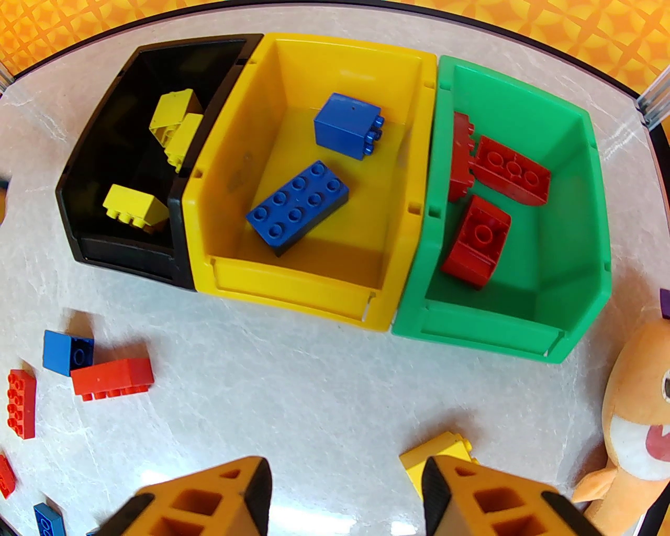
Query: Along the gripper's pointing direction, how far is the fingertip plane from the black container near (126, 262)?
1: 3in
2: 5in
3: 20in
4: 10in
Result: 2
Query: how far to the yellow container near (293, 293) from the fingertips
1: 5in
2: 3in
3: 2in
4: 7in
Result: 1
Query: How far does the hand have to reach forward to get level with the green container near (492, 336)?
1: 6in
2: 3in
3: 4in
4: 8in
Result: 3
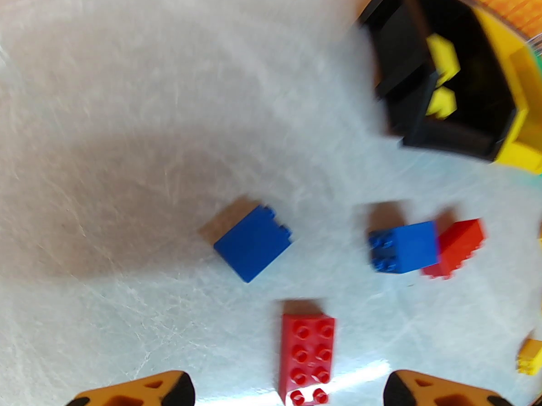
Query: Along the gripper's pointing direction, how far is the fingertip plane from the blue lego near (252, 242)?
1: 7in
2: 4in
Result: 2
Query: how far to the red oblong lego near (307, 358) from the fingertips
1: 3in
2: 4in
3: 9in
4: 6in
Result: 2
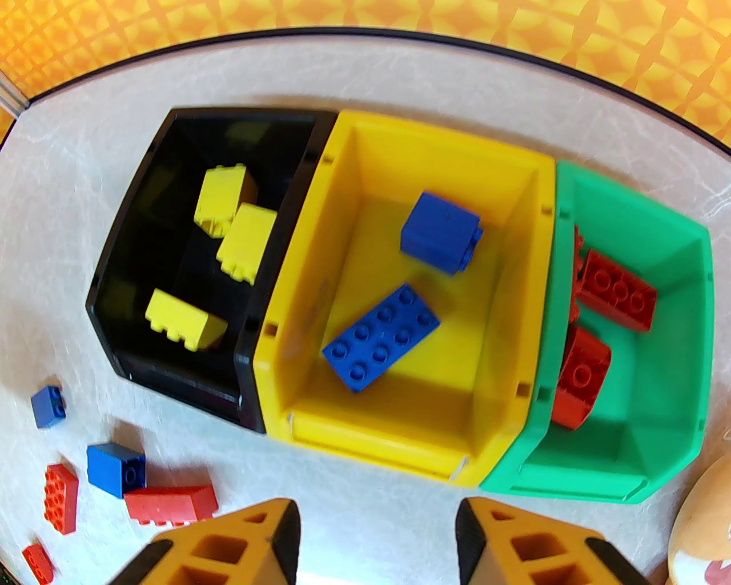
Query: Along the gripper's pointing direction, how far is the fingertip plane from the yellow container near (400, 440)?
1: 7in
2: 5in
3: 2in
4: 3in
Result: 4
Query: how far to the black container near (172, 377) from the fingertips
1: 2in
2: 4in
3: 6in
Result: 3
